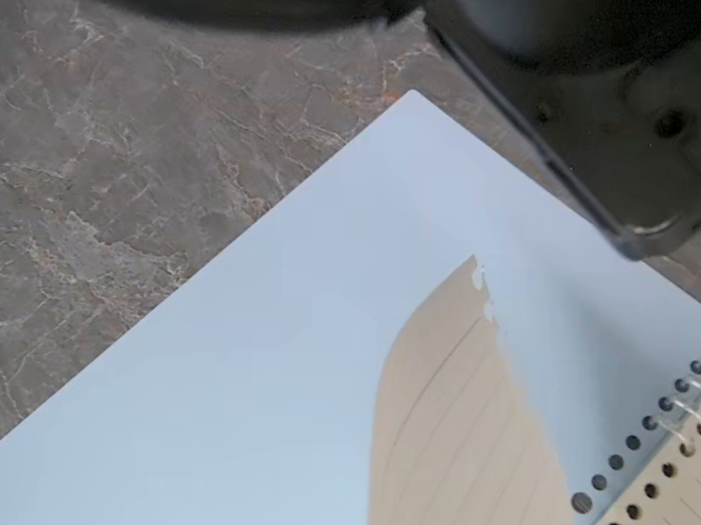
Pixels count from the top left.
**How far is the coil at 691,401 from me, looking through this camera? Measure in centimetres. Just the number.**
22.2

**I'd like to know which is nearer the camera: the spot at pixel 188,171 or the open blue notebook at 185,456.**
open blue notebook at 185,456

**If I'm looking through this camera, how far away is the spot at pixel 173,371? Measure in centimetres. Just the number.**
26.0

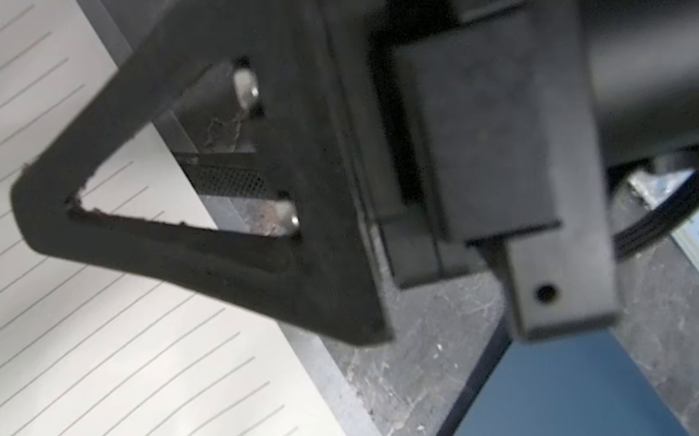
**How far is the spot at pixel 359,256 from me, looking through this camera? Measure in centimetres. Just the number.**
8.6

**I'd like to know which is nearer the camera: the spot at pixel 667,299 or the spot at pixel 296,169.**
spot at pixel 296,169

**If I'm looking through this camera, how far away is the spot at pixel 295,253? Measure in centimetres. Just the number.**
9.4

